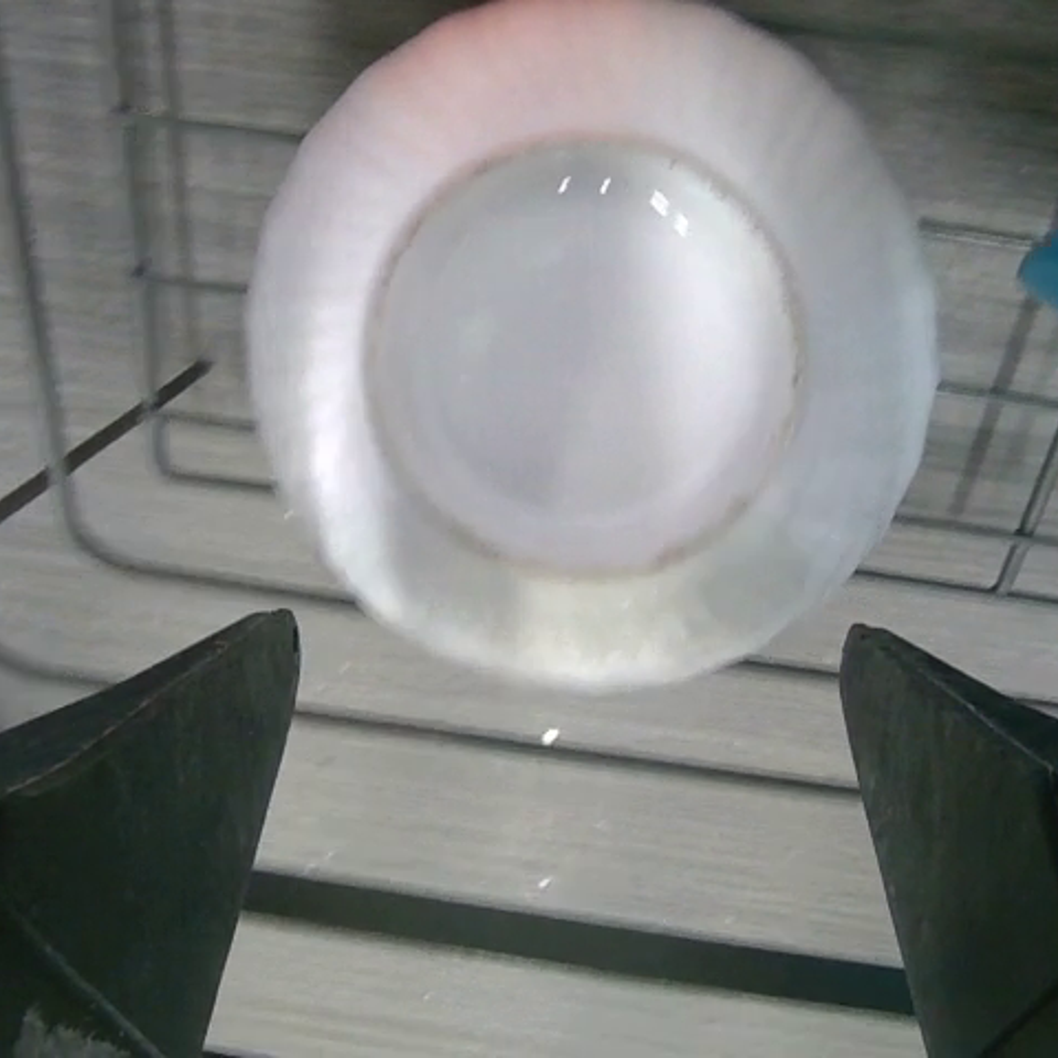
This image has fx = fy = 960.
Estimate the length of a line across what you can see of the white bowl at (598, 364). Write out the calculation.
Real span: about 9.4 cm
Edge pixels: (250, 344), (933, 344)
Apparent span = 933 - 250 = 683 px
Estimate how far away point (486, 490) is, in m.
0.126
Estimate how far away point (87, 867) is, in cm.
8.8
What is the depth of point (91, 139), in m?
0.201
